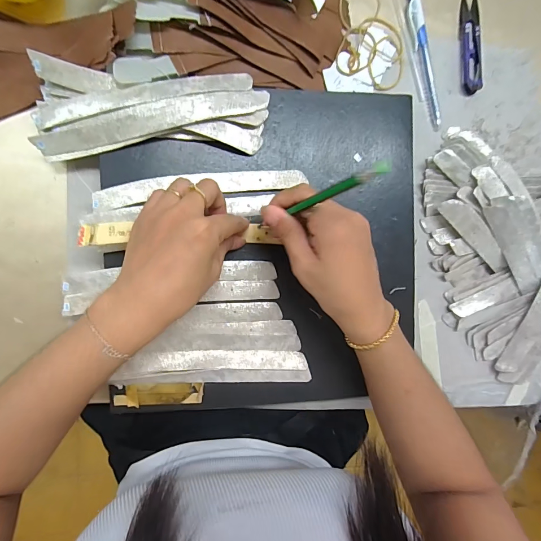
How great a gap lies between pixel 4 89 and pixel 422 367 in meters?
0.445

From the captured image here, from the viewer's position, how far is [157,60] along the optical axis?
30.3cm

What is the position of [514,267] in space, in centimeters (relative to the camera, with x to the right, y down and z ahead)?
(26.0, -0.2, 37.9)

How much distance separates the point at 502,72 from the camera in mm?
389

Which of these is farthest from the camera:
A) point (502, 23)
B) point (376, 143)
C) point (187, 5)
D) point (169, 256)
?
point (502, 23)

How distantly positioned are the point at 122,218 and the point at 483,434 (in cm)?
56.0

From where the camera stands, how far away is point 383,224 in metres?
0.351

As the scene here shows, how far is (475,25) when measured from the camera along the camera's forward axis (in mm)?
381

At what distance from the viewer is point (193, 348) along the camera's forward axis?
317mm

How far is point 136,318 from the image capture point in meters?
0.230

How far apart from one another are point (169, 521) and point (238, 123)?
0.307m

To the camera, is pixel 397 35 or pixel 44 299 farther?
pixel 397 35

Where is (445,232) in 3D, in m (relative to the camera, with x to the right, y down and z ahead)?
(0.187, -0.040, 0.379)

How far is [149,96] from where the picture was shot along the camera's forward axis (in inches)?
11.56

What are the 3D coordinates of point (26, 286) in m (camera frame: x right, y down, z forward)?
(-0.231, 0.015, 0.308)

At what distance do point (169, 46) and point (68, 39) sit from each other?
0.089 metres

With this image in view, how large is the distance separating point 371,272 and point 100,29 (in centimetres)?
30.5

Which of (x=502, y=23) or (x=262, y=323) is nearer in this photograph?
(x=262, y=323)

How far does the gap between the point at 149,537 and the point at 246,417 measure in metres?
0.185

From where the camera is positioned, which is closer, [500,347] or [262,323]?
[262,323]

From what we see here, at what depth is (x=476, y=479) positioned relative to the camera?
0.289 m

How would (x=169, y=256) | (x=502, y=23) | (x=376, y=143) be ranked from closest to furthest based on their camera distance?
(x=169, y=256) < (x=376, y=143) < (x=502, y=23)

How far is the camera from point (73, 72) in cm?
28.4
